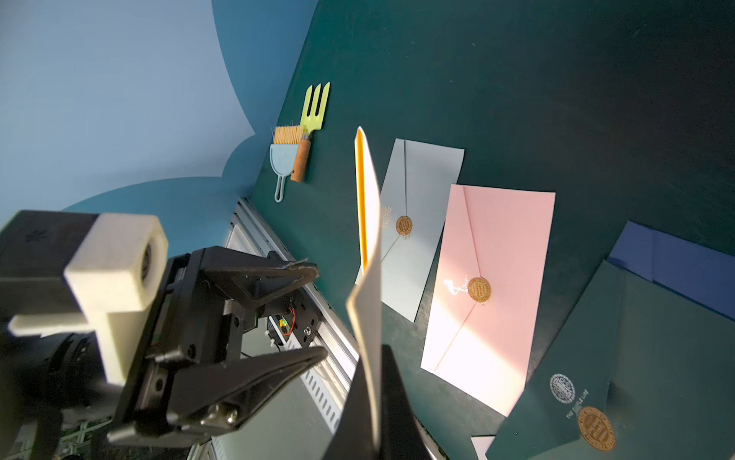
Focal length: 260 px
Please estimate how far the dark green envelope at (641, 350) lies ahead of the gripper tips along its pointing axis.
It's 8.3cm.
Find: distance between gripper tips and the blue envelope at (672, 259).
The blue envelope at (672, 259) is 27.2cm away.
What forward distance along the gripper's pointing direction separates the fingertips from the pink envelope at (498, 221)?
19.7cm forward.
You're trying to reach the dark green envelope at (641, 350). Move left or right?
Going by the photo, right.
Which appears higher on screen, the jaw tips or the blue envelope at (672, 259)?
The blue envelope at (672, 259) is higher in the picture.
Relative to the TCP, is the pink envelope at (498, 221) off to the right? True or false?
True
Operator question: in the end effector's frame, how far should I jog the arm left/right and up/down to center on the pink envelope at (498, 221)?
Move 14.6cm right and 4.8cm down.
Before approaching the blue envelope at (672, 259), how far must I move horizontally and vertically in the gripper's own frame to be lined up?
It's 24.5cm right and 3.6cm down in the gripper's frame.
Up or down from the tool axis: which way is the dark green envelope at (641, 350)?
Go down.
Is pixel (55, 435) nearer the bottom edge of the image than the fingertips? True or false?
True.
